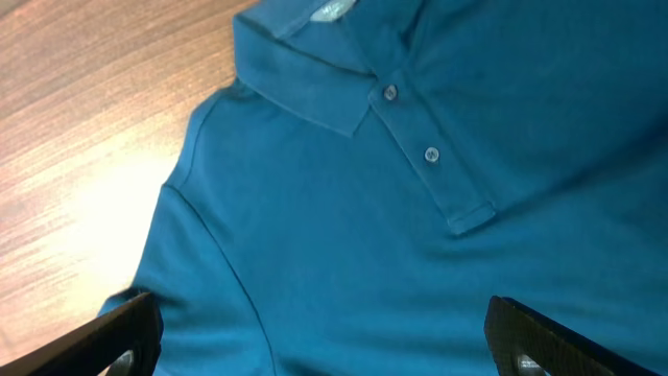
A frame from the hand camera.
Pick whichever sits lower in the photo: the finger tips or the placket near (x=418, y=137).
the finger tips
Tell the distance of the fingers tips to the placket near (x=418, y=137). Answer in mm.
about 211 mm
